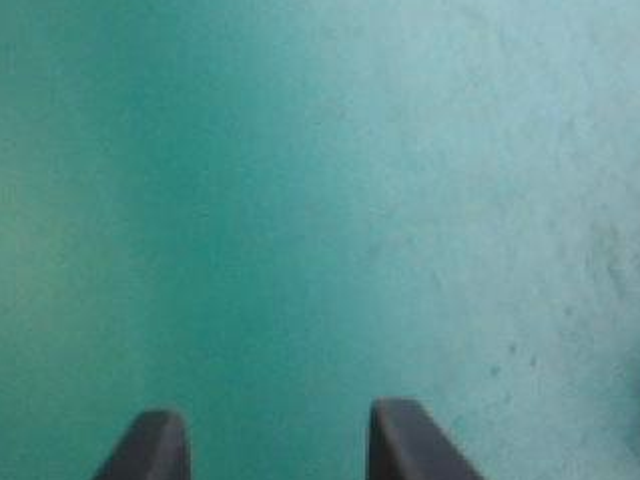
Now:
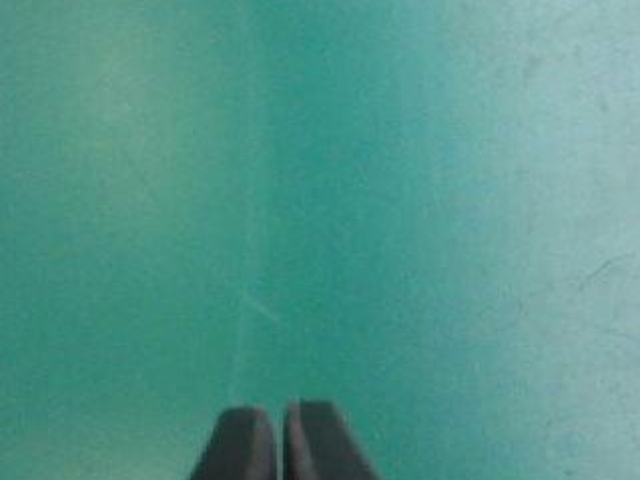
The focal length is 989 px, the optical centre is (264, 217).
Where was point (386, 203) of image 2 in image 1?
[264, 387]
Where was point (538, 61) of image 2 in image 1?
[381, 247]
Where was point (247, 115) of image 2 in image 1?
[132, 316]
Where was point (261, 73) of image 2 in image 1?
[141, 276]
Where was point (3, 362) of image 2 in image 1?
out of view
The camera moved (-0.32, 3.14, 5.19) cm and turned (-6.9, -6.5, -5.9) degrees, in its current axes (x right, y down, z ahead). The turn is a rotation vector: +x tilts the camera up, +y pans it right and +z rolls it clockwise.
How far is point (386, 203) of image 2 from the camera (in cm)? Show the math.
In image 1: (264, 387)
Lens distortion: small
With the camera's turn undone = (264, 387) rotated by (6.9, 6.5, 5.9) degrees = (365, 272)
Disparity in y = 272 - 203 = 69 px
Pixels from centre = 272 - 217 = 55 px
Depth = (focal length · move down - pixels from centre · move ahead) / disparity = (989 · 3.14 - 55 · 5.19) / 69 = (3105.46 - 285.45) / 69 = 2820.01 / 69 = 40.9 cm
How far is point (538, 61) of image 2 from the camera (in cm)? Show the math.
In image 1: (381, 247)
Lens distortion: small
With the camera's turn undone = (381, 247) rotated by (6.9, 6.5, 5.9) degrees = (500, 145)
Disparity in y = 145 - 61 = 84 px
Pixels from centre = 145 - 217 = -72 px
Depth = (focal length · move down - pixels from centre · move ahead) / disparity = (989 · 3.14 - (-72) · 5.19) / 84 = (3105.46 - (-373.68)) / 84 = 3479.14 / 84 = 41.4 cm
